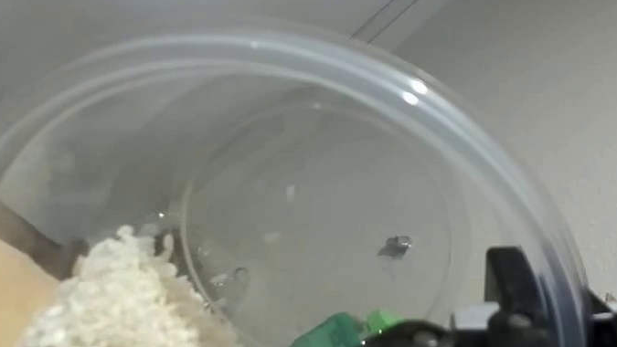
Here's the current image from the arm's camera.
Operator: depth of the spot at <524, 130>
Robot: About 160.3 cm from the camera.
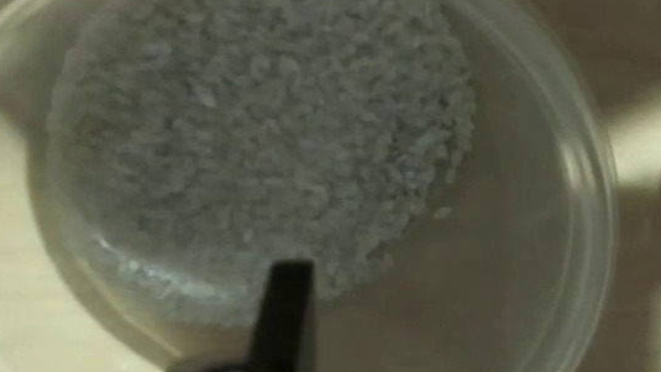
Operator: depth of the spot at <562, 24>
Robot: About 23.8 cm from the camera.
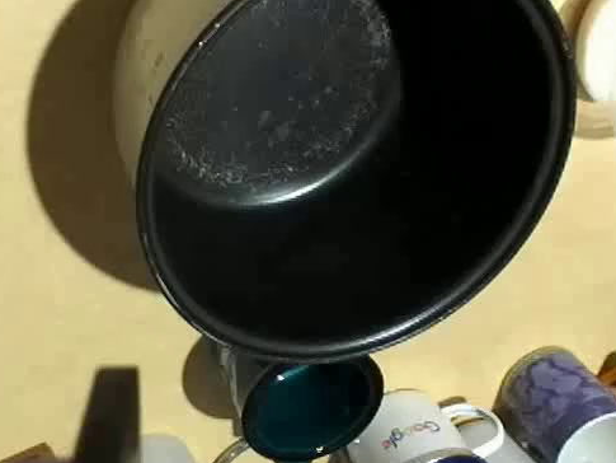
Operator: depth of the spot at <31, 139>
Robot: About 57.1 cm from the camera.
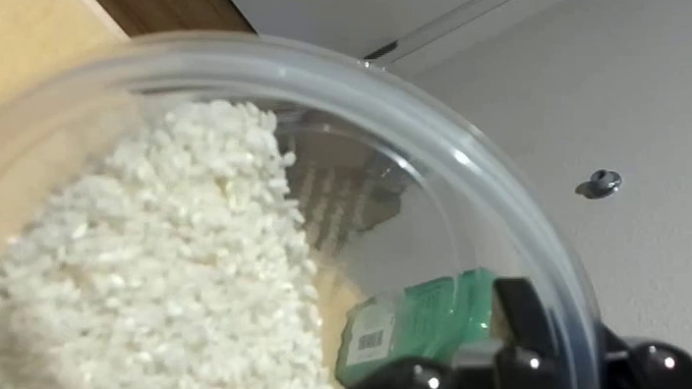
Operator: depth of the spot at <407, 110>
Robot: About 14.4 cm from the camera.
